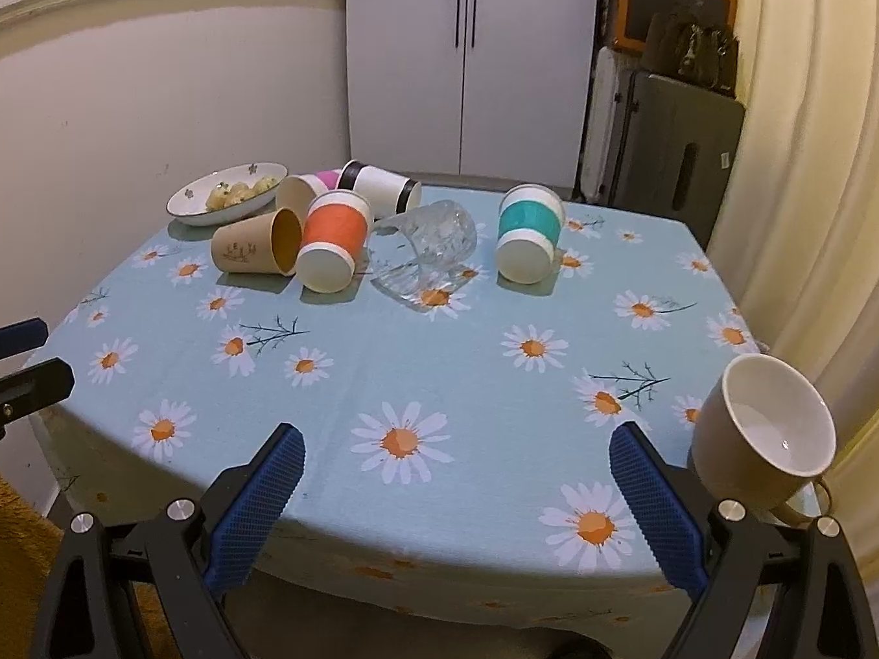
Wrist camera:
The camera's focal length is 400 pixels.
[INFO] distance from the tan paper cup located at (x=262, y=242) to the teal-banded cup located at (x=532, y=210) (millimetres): 268
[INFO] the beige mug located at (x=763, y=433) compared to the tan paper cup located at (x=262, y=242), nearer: beige mug
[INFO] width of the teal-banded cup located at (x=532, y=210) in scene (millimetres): 60
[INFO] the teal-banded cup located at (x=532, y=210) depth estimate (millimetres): 385
